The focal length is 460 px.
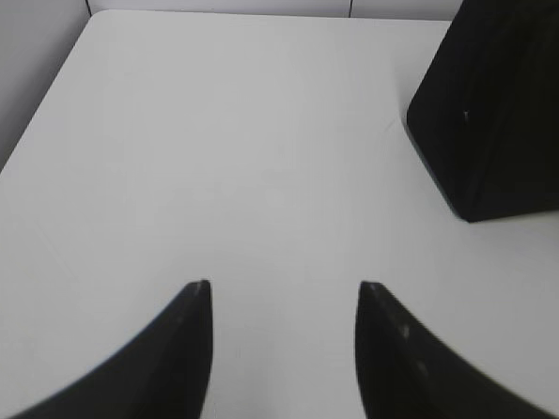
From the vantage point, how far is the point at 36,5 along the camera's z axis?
1.800 feet

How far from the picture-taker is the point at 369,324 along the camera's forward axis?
10.3 centimetres

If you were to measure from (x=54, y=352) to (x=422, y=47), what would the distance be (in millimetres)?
576

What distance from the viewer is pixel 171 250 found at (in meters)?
0.416

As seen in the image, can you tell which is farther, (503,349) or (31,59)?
(31,59)

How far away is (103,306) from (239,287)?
11.0cm

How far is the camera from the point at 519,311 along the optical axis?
0.389 metres

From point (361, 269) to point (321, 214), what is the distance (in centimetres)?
6.8

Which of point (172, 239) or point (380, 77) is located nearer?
point (172, 239)

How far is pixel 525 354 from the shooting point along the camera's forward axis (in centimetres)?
36.5

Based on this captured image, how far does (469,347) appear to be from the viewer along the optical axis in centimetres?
36.8

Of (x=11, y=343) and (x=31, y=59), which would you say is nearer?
(x=11, y=343)

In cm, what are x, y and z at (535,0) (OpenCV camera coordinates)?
(18.6, -15.2, 33.6)

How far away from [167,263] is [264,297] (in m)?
0.091

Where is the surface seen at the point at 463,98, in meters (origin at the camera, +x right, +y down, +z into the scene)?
(0.166, -0.101, 0.418)

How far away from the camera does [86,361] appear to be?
0.350 m

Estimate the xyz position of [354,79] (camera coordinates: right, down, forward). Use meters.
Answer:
(0.097, -0.167, 0.590)

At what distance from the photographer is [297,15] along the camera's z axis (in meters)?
0.677

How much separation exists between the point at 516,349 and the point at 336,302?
14.1 centimetres

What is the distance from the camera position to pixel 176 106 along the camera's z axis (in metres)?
0.543

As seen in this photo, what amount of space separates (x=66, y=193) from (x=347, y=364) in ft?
1.012
